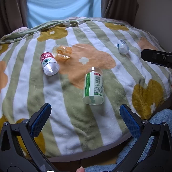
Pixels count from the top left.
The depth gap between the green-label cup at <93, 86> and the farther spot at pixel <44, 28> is 293 mm.
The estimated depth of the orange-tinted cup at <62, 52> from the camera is 310 mm.
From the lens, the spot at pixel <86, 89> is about 220 mm away.
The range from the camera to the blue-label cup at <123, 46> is 350 mm.
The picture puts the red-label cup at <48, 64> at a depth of 254 mm.
